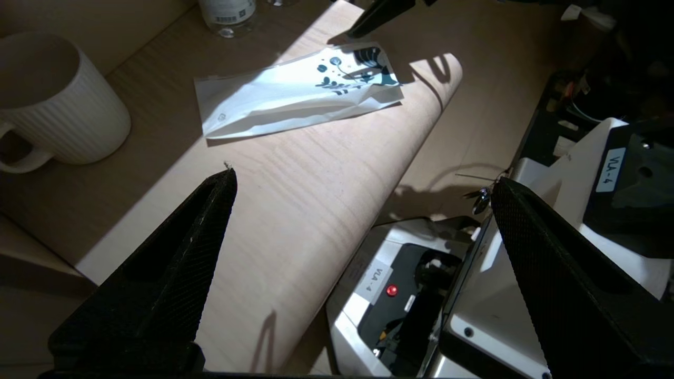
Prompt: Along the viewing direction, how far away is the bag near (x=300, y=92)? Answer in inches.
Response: 16.6 in.

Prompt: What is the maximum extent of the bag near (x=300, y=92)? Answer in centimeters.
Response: 24.5 cm.

